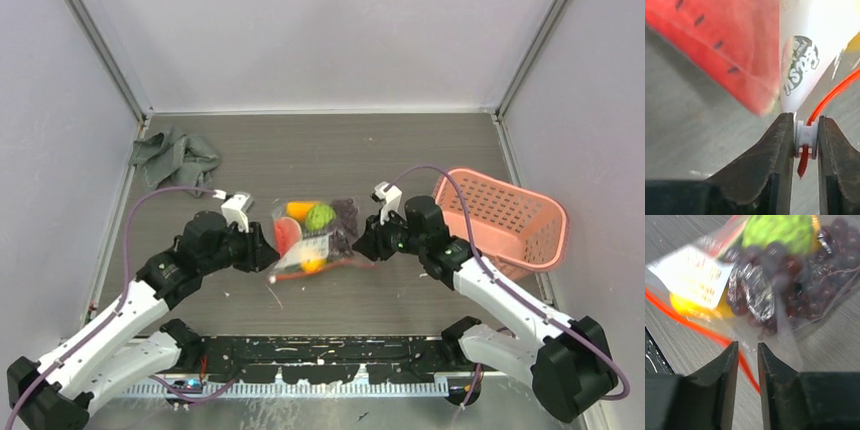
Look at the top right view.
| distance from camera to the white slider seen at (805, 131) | 0.139 m. |
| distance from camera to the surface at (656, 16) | 0.224 m. |
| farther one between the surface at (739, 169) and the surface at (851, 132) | The surface at (851, 132). |
